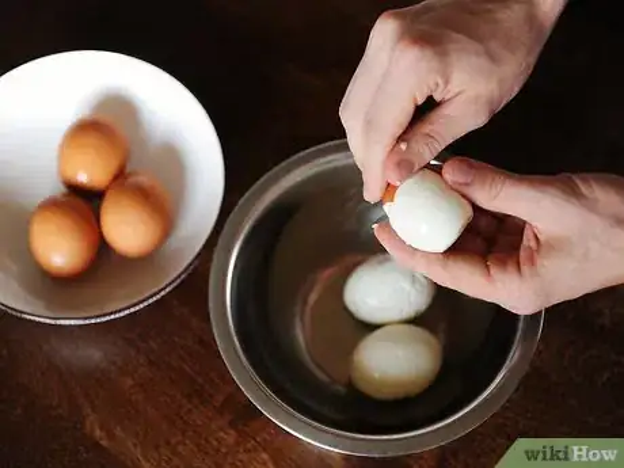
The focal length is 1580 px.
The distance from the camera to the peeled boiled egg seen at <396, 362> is 0.927 meters.
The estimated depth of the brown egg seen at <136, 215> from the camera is 0.937 meters.
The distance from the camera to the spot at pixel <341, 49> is 1.039 meters.
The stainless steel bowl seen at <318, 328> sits 0.978 meters from the camera.
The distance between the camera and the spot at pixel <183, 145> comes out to 0.999 meters.
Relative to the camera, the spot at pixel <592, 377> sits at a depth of 0.939 meters.
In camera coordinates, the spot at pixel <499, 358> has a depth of 0.927 meters.
